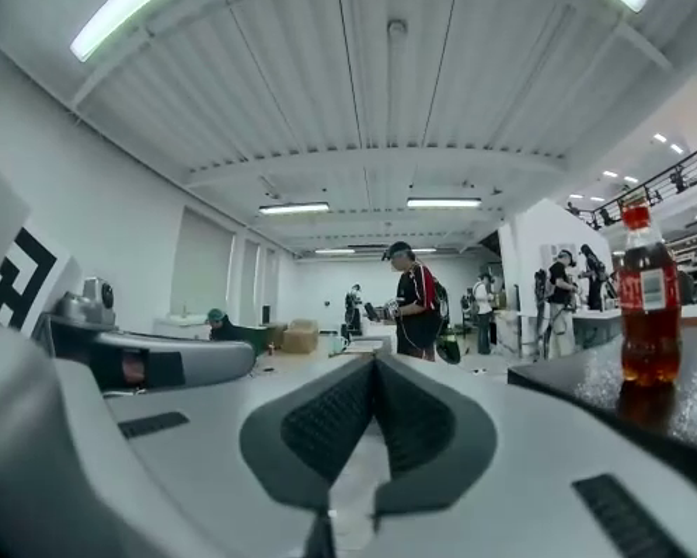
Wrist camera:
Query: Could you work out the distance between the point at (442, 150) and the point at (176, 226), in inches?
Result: 153.5 in
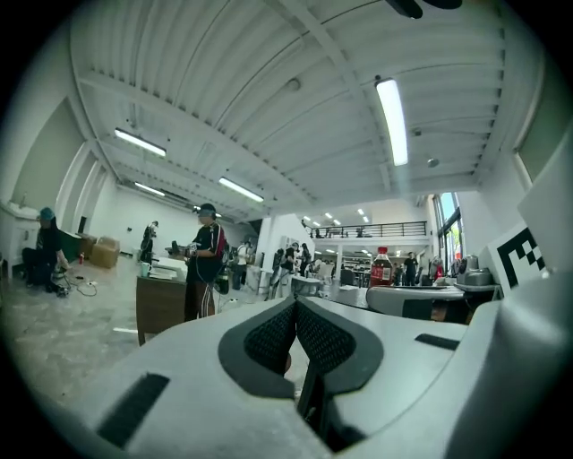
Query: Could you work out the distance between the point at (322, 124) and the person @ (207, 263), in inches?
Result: 88.1 in
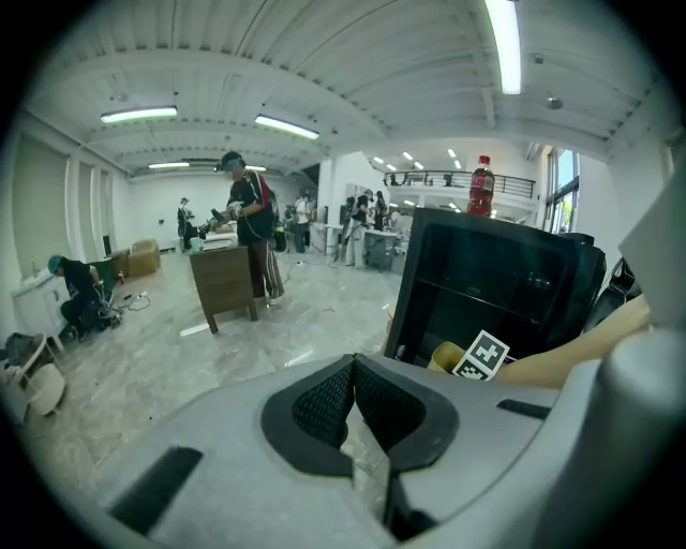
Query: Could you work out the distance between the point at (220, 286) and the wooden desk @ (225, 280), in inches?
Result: 2.8 in
